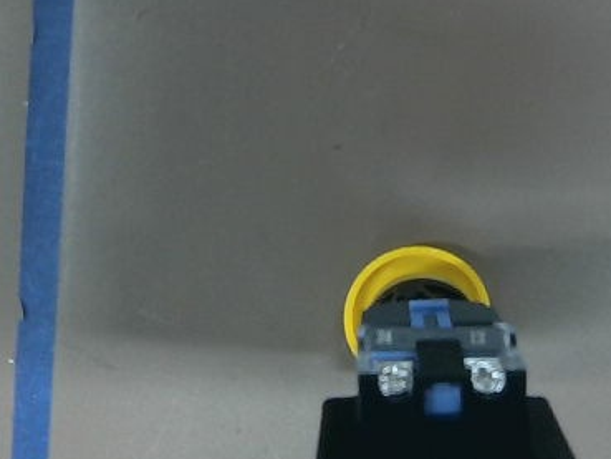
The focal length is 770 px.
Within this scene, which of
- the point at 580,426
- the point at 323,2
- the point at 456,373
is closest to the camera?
the point at 456,373

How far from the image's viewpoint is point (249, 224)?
206 millimetres

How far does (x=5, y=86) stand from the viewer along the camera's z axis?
20.2cm

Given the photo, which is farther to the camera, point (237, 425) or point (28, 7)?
point (237, 425)

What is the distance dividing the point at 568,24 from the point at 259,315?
4.43 inches

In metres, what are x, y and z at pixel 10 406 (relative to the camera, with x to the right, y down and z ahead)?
(-0.079, 0.047, 0.220)

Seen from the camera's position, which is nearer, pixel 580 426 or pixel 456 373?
pixel 456 373

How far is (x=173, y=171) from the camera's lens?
0.204 metres

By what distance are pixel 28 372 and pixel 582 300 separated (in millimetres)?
151

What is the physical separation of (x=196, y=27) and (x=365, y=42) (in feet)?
0.142

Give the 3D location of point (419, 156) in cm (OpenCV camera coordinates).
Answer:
(3.0, -1.9, 20.0)

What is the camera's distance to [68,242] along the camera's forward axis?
0.210m

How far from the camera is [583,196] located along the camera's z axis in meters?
0.200

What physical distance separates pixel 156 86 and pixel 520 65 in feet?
0.310

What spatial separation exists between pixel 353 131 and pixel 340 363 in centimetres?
6.4

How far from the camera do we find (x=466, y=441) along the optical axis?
5.47 inches

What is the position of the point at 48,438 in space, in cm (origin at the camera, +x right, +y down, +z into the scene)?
(-6.9, 5.7, 22.2)

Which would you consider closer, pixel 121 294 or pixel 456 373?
pixel 456 373

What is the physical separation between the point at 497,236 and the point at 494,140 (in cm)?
2.6

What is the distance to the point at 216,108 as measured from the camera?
0.656 ft

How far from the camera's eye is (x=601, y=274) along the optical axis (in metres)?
0.204

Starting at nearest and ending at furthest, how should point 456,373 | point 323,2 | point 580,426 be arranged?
point 456,373, point 323,2, point 580,426

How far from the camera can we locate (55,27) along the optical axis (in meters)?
0.198
